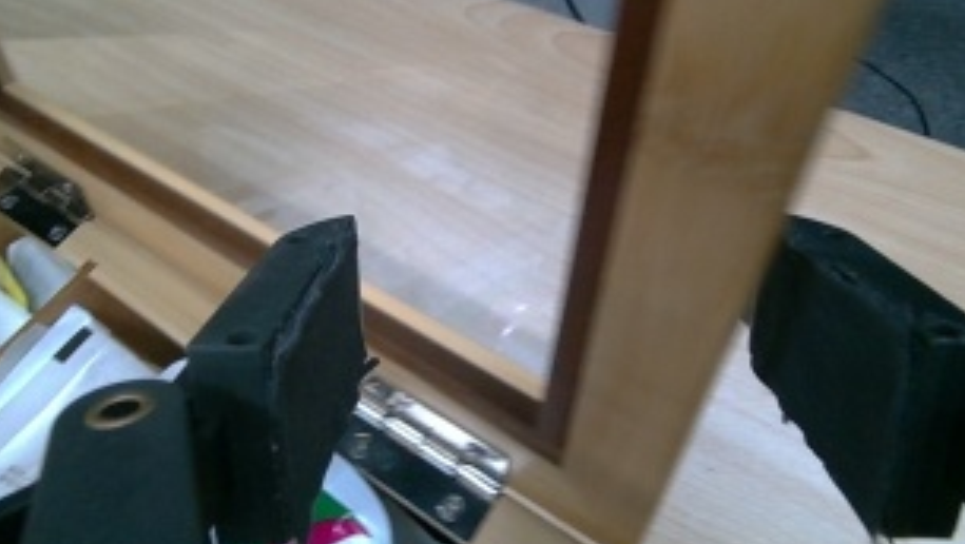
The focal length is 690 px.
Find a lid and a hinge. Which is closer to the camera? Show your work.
Lid: at (248, 74), depth ~ 32.2 cm
Hinge: at (412, 450), depth ~ 14.3 cm
Depths: 14.3 < 32.2
Answer: hinge
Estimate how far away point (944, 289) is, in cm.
22.6
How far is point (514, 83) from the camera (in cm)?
30.0
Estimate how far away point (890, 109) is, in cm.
108.8
